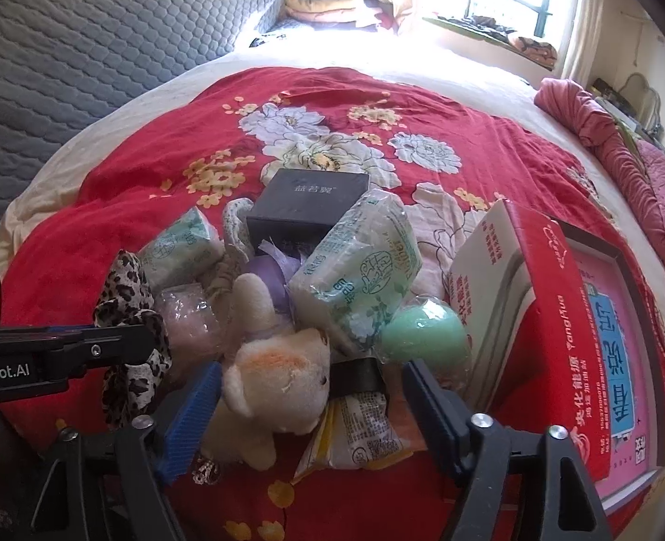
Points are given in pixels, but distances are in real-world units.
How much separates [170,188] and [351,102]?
0.329 metres

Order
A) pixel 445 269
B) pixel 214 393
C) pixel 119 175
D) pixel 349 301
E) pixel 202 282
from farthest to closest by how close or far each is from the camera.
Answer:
pixel 119 175 > pixel 445 269 > pixel 202 282 > pixel 349 301 > pixel 214 393

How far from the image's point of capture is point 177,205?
253 millimetres

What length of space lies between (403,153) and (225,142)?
0.232 meters

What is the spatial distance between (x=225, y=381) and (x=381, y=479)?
10.6 cm

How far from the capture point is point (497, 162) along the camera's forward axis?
0.366 m

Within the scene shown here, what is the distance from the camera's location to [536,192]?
0.324 m

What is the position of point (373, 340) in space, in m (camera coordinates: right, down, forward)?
(0.021, 0.035, 0.142)

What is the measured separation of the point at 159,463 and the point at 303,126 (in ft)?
1.387

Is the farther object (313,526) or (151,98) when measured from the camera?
(151,98)

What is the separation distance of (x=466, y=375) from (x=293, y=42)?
125.3cm

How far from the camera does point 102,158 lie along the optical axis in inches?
12.33

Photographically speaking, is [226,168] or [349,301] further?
[226,168]

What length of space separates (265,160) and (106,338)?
262 millimetres

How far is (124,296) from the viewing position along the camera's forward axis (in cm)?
11.6

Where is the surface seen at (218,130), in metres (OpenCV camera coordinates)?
(-0.161, -0.205, 0.357)

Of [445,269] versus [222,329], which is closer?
[222,329]

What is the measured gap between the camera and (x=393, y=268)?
145 mm

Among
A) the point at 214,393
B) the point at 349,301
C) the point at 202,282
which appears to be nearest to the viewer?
the point at 214,393

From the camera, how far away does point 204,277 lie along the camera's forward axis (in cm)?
19.1

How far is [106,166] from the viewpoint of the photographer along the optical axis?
0.278 metres

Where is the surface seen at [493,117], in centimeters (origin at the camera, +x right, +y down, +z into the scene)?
(36.6, -34.8, 50.5)

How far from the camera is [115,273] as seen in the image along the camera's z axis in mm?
118
